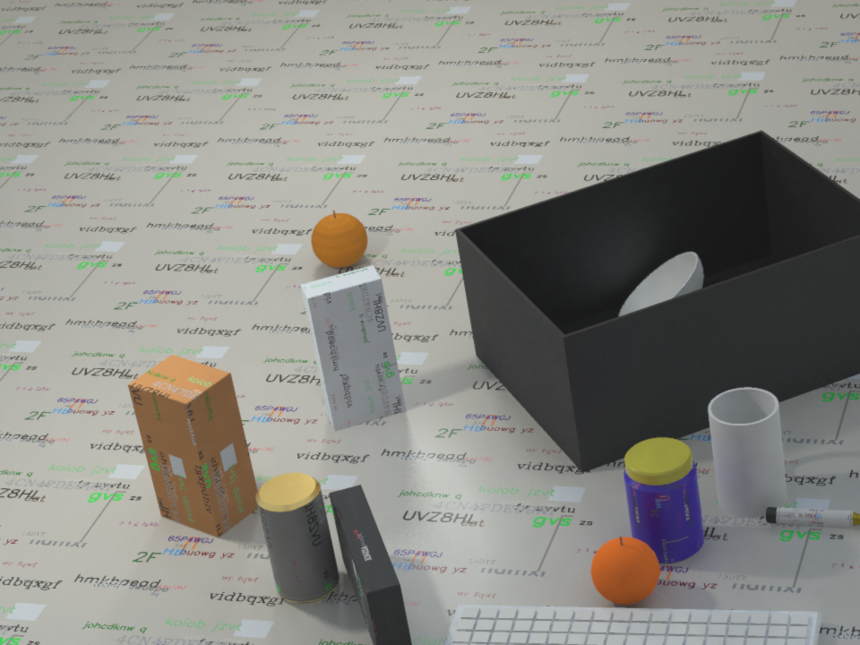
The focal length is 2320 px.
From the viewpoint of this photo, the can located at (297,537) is 2.33 m away.
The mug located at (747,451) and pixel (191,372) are 0.59 m apart.
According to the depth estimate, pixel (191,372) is 2.47 m from the camera.
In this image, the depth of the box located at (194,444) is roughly 2.44 m.
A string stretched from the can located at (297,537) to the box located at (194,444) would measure 0.18 m.
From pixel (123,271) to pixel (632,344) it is 0.89 m.
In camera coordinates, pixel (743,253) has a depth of 2.83 m.
